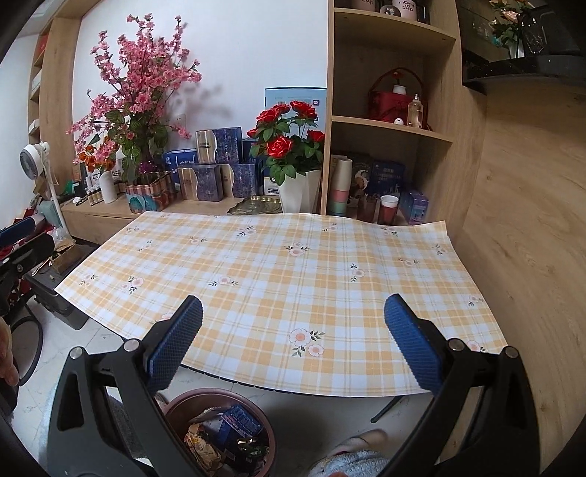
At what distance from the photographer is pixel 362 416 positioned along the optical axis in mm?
593

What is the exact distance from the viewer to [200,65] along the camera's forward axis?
85.4cm

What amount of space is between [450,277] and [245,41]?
1.263 metres

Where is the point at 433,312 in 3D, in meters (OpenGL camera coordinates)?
(0.309, -0.165, -0.414)

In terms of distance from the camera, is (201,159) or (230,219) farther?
(201,159)

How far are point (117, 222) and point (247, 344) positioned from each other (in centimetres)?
107.1

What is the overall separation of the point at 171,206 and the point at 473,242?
1.263 metres

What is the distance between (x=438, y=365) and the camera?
0.193 feet

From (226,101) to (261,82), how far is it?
203mm

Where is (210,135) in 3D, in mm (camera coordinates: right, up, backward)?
(-361, 446, -873)

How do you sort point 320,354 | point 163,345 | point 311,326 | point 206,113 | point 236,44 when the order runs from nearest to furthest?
point 163,345 → point 320,354 → point 311,326 → point 236,44 → point 206,113

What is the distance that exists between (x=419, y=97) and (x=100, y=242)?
6.283ft

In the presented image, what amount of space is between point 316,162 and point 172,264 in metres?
0.548

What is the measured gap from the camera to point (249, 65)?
0.834 meters

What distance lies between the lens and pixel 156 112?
885 mm

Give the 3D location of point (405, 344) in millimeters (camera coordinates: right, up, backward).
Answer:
(50, -47, -84)

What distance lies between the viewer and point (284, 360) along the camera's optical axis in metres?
0.342

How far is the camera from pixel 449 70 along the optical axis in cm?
46.4

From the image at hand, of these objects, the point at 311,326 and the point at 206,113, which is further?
the point at 206,113

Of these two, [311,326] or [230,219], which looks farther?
[230,219]

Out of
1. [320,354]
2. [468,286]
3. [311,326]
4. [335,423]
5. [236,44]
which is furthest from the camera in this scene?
[236,44]

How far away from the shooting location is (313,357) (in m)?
0.346

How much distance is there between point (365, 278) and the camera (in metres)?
0.519
